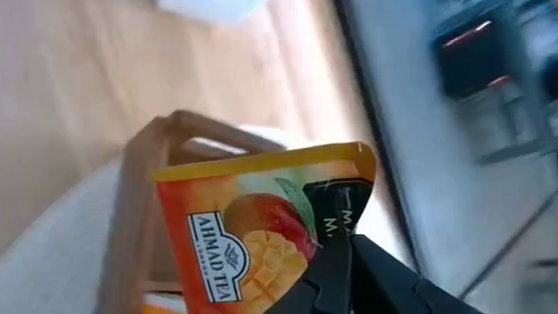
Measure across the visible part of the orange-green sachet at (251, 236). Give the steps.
Actual size ≈ 5.9 cm
Opposite edges: (173, 249), (356, 221)
Apparent size = sqrt((356 - 173)^2 + (249 - 221)^2) = 185 px
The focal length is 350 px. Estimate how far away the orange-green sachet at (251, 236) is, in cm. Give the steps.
Distance = focal length * actual size / apparent size = 350 * 5.9 / 185 = 11.2 cm
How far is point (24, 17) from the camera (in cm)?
18.5
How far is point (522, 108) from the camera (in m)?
2.425
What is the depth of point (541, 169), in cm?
388.5
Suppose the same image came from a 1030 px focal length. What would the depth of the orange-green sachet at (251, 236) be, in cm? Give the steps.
Distance = focal length * actual size / apparent size = 1030 * 5.9 / 185 = 32.8 cm
